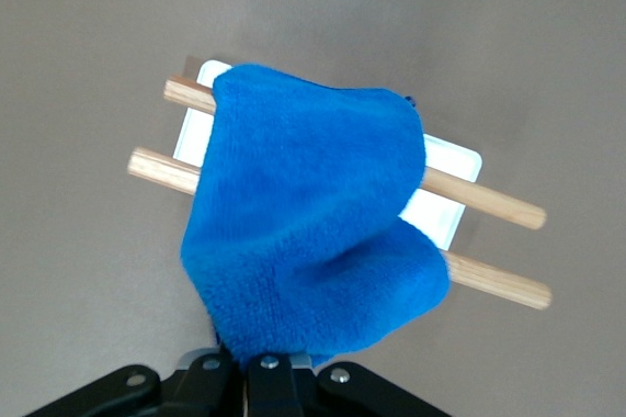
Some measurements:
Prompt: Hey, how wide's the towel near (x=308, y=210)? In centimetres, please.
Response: About 10.2 cm.

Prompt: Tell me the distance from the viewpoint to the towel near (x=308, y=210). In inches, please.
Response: Estimated at 6.7 in.

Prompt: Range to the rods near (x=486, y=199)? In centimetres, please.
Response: About 25.3 cm.

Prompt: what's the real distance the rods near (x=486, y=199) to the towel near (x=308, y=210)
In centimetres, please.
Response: I'd say 13.9 cm.

